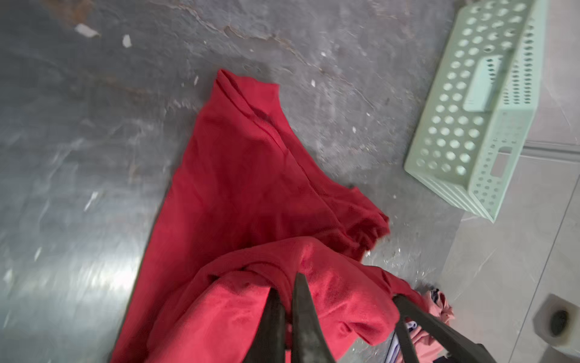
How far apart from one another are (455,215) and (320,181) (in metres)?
0.570

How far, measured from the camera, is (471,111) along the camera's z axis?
24.6 cm

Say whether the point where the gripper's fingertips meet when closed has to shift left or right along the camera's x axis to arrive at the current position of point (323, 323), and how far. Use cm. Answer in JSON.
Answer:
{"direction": "right", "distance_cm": 2.4}

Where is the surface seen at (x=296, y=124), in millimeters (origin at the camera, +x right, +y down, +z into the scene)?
(6, -38, 170)

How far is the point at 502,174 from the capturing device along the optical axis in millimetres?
440

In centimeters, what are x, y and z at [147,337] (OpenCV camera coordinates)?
(-9.3, 10.0, 13.3)

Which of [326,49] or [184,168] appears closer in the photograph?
[184,168]

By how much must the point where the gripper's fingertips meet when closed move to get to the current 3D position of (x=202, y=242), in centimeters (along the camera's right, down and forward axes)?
(-6.0, -0.6, 4.6)

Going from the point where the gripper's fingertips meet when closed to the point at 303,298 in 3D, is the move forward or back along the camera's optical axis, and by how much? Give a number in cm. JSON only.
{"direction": "back", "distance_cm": 1.9}

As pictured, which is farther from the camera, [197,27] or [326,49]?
[326,49]

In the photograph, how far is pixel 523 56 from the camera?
1.079 feet

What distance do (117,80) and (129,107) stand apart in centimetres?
1.2

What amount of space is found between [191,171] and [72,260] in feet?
0.234

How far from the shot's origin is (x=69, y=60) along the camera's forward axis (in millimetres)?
90

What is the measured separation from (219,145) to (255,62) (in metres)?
0.058

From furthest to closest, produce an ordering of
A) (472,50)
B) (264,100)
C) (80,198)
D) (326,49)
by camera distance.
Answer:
(472,50) > (326,49) > (264,100) > (80,198)

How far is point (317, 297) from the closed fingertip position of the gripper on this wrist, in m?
0.043

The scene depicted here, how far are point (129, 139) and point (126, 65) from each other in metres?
0.035

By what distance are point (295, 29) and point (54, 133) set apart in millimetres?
151

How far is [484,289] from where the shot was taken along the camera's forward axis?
22.98 inches

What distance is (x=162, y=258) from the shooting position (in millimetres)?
129

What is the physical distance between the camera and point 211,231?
142 millimetres

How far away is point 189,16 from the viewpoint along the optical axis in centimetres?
11.1

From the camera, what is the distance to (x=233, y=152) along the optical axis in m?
0.139

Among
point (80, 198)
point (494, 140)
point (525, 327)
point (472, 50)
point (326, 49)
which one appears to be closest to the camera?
point (80, 198)

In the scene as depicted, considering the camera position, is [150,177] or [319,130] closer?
[150,177]

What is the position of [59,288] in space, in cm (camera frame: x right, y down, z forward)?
(-12.0, 5.6, 10.5)
